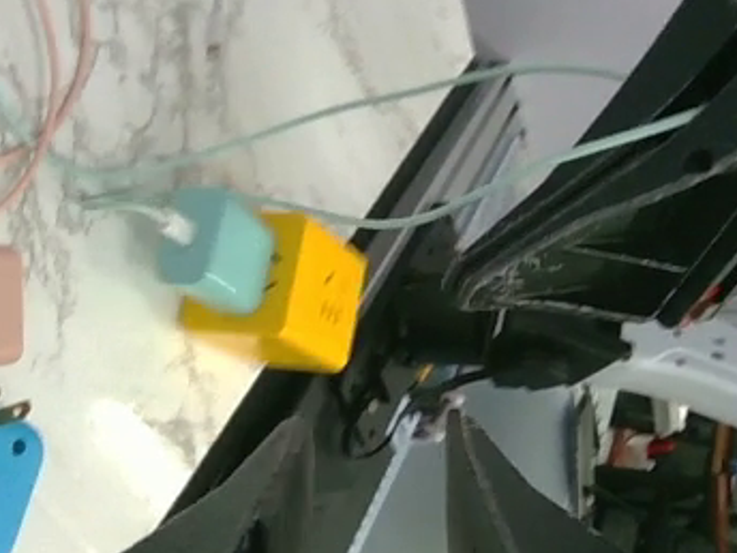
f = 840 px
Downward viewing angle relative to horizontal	29 degrees
